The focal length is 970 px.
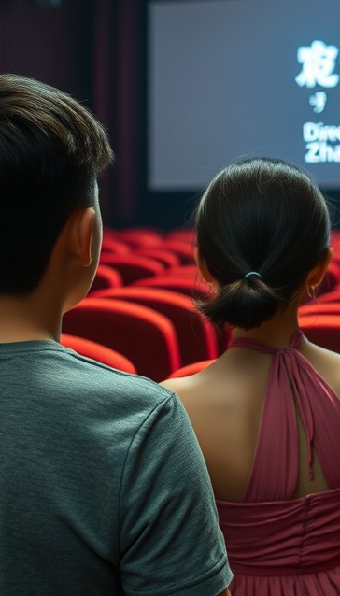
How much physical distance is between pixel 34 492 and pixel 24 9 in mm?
10680

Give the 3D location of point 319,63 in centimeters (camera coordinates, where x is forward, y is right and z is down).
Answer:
(1049, 164, -258)

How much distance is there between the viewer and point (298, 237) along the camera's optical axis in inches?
54.2

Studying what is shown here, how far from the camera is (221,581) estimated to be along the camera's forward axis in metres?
0.87

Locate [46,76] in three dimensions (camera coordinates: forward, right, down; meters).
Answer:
(11.28, -1.46, -2.62)

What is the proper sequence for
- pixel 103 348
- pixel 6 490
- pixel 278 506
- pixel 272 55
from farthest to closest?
pixel 272 55 > pixel 103 348 > pixel 278 506 > pixel 6 490

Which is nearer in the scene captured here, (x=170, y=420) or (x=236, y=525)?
(x=170, y=420)

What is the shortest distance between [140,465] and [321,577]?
62 cm

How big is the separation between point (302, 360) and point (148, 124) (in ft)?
33.7

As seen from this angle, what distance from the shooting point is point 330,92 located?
10445mm

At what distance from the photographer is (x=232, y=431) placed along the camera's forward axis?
135 centimetres

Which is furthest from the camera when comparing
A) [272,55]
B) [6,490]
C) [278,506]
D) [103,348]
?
[272,55]

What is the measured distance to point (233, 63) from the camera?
427 inches

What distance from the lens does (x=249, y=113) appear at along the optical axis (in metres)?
10.8

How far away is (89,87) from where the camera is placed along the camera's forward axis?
12.0 meters

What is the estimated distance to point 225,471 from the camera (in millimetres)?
1342

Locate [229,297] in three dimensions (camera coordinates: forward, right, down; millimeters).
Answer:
(1350, 83, -1)

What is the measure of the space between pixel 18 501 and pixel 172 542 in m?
0.14

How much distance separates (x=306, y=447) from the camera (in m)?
1.34

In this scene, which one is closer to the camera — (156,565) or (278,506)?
(156,565)

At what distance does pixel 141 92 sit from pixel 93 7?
1.21 meters

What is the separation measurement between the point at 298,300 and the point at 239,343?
0.35 feet

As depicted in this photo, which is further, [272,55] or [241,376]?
[272,55]
